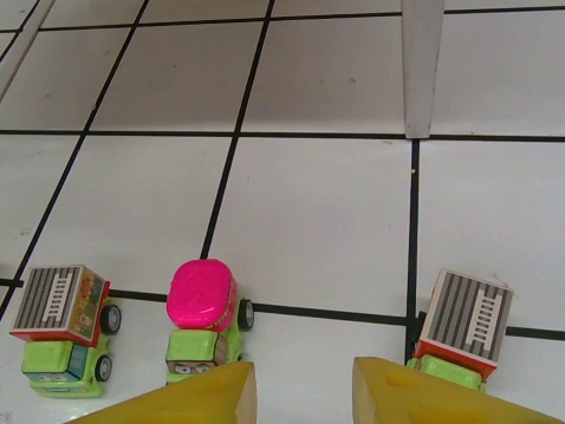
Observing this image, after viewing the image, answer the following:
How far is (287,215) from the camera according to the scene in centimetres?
23.5

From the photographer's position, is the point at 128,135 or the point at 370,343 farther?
the point at 128,135

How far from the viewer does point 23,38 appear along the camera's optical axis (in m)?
0.356

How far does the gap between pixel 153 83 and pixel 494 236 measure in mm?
225

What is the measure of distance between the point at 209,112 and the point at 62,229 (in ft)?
0.349

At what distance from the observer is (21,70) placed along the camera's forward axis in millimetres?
337

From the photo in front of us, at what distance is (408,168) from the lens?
236 millimetres

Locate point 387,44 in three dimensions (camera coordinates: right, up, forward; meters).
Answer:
(0.064, 0.103, 0.284)

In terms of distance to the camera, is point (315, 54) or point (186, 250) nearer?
point (186, 250)

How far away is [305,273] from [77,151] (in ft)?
0.542

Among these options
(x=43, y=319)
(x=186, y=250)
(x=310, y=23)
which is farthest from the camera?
(x=310, y=23)

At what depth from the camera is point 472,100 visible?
250 mm

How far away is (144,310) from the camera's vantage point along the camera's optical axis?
223 mm

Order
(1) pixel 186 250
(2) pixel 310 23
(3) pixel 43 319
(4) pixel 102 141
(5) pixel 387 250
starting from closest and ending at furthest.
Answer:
(3) pixel 43 319, (5) pixel 387 250, (1) pixel 186 250, (4) pixel 102 141, (2) pixel 310 23

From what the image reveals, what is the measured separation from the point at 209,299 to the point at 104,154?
5.60 inches

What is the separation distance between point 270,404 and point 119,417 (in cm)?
13.3

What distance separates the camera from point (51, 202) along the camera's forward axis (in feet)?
0.879

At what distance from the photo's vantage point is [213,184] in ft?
0.831

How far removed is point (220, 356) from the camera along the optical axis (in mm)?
180

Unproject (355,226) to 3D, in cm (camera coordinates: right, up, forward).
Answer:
(3.5, -0.7, 22.5)

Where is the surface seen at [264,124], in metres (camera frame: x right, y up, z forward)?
(-0.010, 0.050, 0.269)

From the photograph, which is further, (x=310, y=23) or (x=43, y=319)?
(x=310, y=23)

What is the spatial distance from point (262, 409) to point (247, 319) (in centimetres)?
3.7
